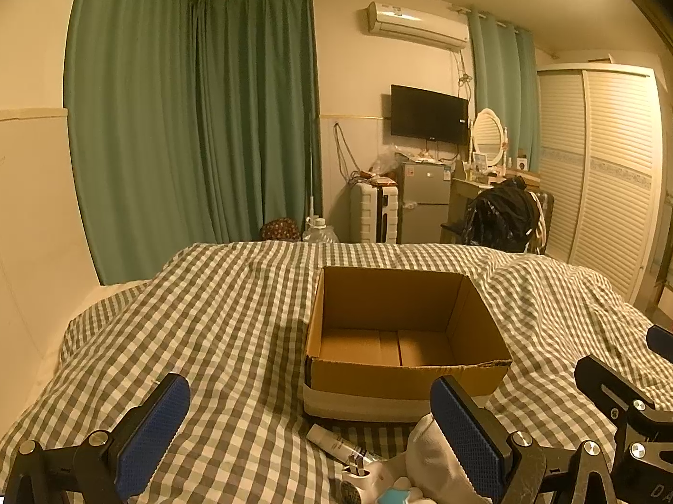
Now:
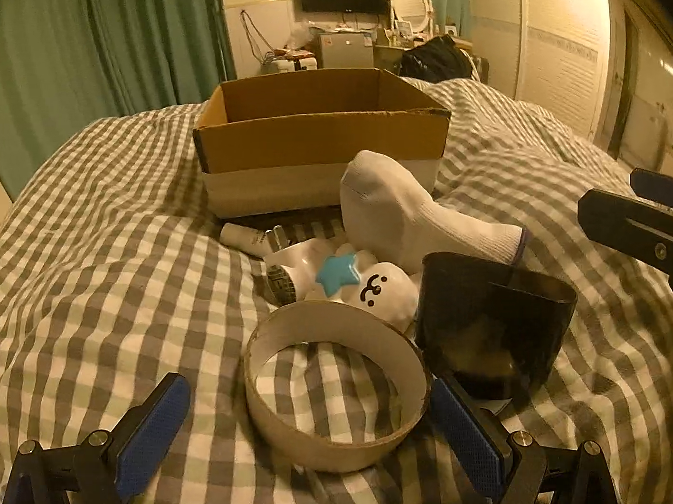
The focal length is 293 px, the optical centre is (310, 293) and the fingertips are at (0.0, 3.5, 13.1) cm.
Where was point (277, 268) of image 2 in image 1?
[350, 485]
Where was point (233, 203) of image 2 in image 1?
[323, 411]
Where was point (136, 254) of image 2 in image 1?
[249, 456]
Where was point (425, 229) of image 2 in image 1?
[460, 485]
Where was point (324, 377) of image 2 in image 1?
out of view
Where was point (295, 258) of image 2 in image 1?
[366, 484]
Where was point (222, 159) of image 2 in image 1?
[322, 382]
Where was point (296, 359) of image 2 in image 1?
out of view
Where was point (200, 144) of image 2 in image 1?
[311, 368]
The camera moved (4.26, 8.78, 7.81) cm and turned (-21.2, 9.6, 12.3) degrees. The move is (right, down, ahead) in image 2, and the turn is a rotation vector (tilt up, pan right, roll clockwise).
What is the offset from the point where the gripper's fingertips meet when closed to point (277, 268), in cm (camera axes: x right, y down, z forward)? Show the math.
Same point in image 1: (350, 485)
Lens distortion: too large to triangulate
Depth by eye: about 18.5 cm
Right of the camera = (x - centre x) * depth / focal length = (277 - 310) * 18.5 / 293 = -2.1 cm
Down from the camera = (y - centre y) * depth / focal length = (268 - 293) * 18.5 / 293 = -1.6 cm
Offset = (right, down, depth) - fingertips = (-2.1, -1.6, 18.5) - (0.0, 3.5, 13.1) = (-2.1, -5.1, 5.4) cm
Between the fingers? no
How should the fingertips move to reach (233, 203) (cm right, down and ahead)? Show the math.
Same point in image 1: (323, 411)
Lens distortion: too large to triangulate
Depth by eye: about 24.0 cm
Right of the camera: about -6.6 cm
Down from the camera: about -7.8 cm
Offset = (right, down, depth) - fingertips = (-6.6, -7.8, 24.0) - (0.0, 3.5, 13.1) = (-6.6, -11.3, 10.9) cm
Between the fingers? no
